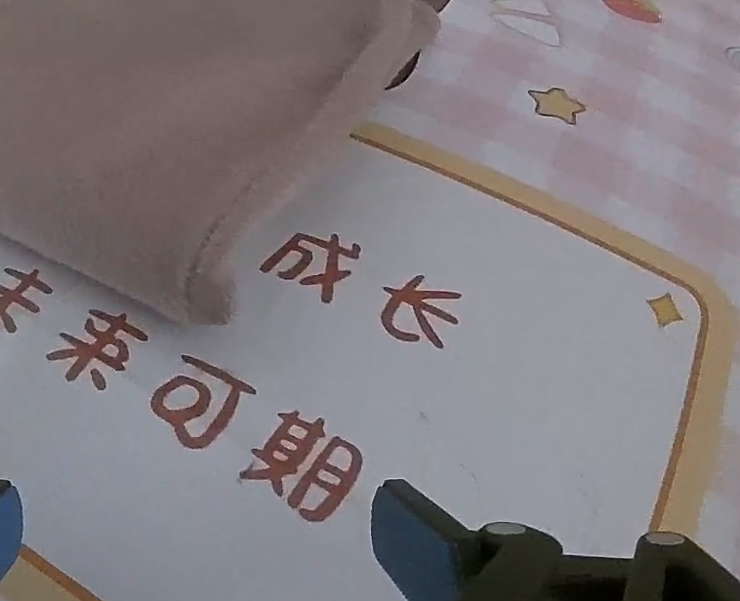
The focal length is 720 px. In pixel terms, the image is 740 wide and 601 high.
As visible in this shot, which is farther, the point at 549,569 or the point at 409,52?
the point at 409,52

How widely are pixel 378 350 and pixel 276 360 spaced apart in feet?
0.103

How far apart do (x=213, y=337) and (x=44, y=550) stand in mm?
83

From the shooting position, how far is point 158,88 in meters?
0.264

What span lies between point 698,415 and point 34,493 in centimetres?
20.7

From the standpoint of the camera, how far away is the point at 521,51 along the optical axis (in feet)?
1.131

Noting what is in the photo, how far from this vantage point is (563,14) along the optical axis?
37.7 centimetres

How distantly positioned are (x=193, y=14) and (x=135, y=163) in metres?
0.104

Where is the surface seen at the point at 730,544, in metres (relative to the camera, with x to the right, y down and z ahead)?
(0.115, 0.072, 0.197)

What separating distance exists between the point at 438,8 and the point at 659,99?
4.82 inches

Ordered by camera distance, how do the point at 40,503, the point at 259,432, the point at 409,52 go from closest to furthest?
the point at 40,503
the point at 259,432
the point at 409,52

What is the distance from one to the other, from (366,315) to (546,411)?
0.211ft

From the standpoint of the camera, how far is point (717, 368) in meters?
0.237

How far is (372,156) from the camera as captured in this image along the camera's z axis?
280 millimetres

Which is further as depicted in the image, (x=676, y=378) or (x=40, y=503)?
(x=676, y=378)

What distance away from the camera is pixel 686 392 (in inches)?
9.02

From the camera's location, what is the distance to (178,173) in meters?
0.233

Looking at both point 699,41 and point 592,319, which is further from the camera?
point 699,41

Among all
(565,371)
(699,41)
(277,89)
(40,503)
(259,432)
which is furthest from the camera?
(699,41)

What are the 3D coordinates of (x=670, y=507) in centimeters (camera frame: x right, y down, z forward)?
(9.4, 6.0, 20.2)

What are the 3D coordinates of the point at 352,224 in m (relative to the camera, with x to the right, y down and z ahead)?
(-0.006, -0.026, 0.256)

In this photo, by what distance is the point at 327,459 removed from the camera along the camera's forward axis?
199 mm

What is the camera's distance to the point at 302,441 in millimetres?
201
